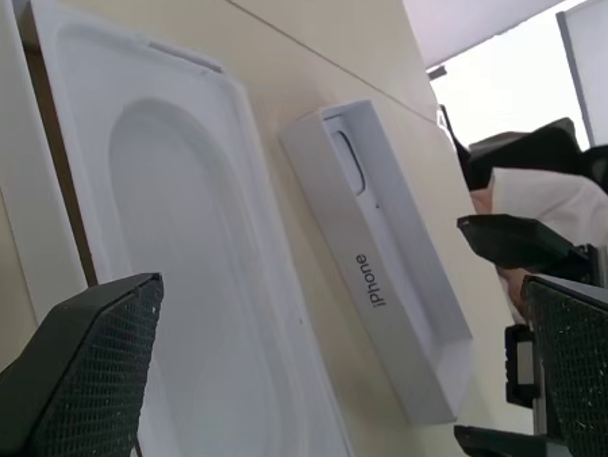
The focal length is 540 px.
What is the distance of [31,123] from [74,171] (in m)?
0.015

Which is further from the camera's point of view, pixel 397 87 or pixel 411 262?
pixel 397 87

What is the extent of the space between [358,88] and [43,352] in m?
0.404

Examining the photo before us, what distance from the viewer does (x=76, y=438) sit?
0.210 ft

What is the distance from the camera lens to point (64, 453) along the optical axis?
0.061 meters

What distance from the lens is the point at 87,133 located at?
0.138 m

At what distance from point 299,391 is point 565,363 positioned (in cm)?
12.4

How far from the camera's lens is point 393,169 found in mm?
383

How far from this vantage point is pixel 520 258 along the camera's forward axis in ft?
0.790

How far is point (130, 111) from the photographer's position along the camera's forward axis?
0.163m

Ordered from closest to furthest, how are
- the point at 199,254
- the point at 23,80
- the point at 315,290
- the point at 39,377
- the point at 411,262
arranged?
the point at 39,377, the point at 23,80, the point at 199,254, the point at 315,290, the point at 411,262

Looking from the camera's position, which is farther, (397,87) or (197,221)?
(397,87)

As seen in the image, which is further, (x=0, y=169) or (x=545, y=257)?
(x=545, y=257)

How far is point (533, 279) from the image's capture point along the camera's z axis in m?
0.105

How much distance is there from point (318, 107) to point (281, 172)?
0.091 metres

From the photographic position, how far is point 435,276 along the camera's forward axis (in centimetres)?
39.3

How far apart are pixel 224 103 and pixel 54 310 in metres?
0.154

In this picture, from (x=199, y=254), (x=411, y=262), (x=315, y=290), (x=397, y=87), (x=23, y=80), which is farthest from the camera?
(x=397, y=87)

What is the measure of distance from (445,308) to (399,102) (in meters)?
0.240

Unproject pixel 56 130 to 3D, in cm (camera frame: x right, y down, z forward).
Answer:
(-6.4, -2.5, 13.6)

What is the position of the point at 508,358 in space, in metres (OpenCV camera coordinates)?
(0.100, 0.064, 0.257)

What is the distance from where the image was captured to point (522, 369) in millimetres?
250

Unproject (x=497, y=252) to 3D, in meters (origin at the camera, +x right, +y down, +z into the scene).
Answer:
(0.085, 0.011, 0.235)
